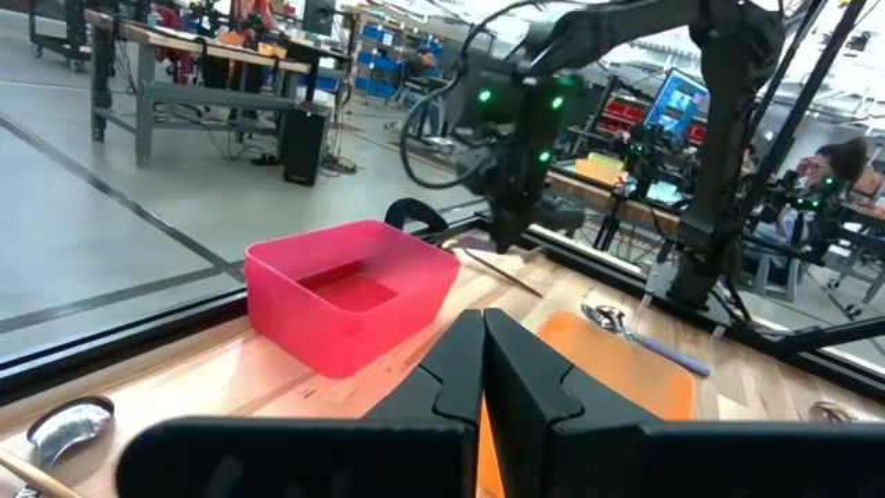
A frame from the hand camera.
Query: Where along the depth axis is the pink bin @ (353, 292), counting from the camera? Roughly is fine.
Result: 0.47m
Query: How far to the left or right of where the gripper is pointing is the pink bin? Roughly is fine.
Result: 0.11m left
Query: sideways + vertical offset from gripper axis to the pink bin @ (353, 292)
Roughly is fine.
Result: 0.11m left, then 0.15m down
